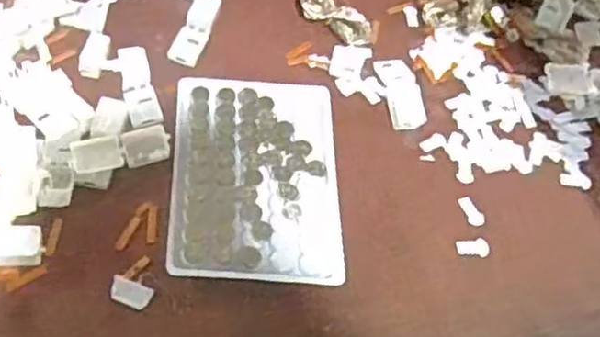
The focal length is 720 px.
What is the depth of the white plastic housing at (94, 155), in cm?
41.1
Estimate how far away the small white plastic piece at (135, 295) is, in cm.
37.3
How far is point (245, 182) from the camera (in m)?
0.411
